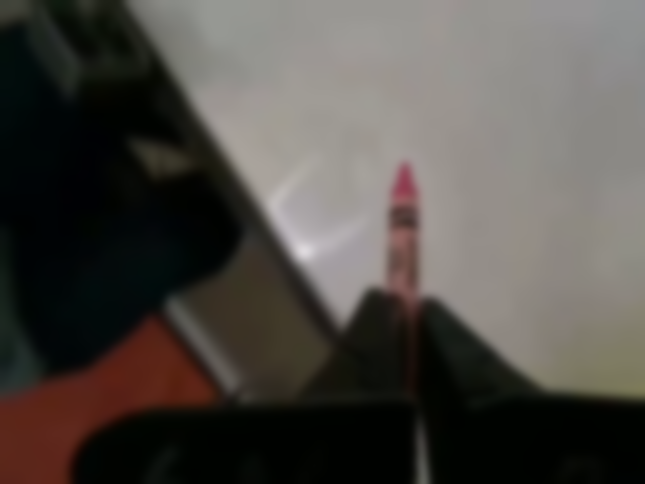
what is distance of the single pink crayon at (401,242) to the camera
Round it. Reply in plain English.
About 4in from the camera.
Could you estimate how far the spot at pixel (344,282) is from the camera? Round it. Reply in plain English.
Depth: 8in.
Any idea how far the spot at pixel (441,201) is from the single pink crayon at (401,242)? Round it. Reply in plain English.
~3in
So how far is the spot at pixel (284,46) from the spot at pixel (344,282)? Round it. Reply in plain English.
Just about 4in.
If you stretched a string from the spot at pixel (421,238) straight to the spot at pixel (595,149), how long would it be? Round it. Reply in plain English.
Close to 3in.
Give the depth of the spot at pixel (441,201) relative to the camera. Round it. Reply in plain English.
Approximately 7in.
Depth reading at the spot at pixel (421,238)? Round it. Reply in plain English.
Close to 7in.
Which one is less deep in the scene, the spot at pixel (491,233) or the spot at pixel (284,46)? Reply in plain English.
The spot at pixel (491,233).
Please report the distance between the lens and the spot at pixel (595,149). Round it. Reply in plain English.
It's 5in away.
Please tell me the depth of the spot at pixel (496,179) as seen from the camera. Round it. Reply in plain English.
Roughly 6in from the viewpoint.
